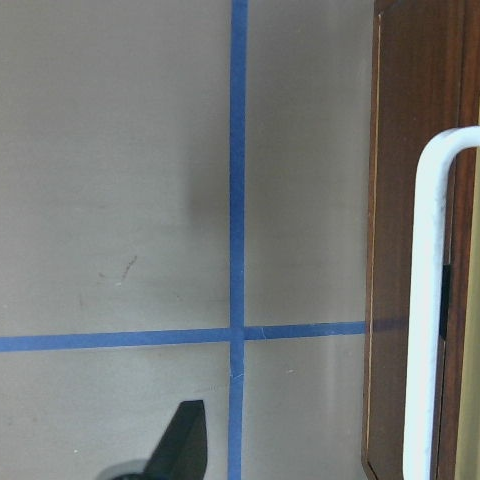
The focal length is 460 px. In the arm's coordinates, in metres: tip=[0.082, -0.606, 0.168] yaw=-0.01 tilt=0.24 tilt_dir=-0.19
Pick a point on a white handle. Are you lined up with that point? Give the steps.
White handle: at (430, 300)
Where the gripper would land: (268, 287)
Error right in the picture ≈ 0.040 m
Error up in the picture ≈ 0.031 m, after correcting for the viewing angle (in raw pixels, the point is below the landing spot)
Picture right, in the arm's axes = (cos(yaw), sin(yaw)) = (cos(-0.01), sin(-0.01)) = (1.000, -0.010)
Picture up, in the arm's axes = (-sin(yaw), cos(yaw)) = (0.010, 1.000)
Move = error right × picture right + error up × picture up = 0.040 × (1.000, -0.010) + 0.031 × (0.010, 1.000) = (0.040, 0.031) m
Target = tip + move = (0.082, -0.606) + (0.040, 0.031) = (0.122, -0.575) m
Length of the move = √(0.040² + 0.031²) = 0.051 m
Lined up (within 0.02 m)? 0.051 ≥ 0.02, so no
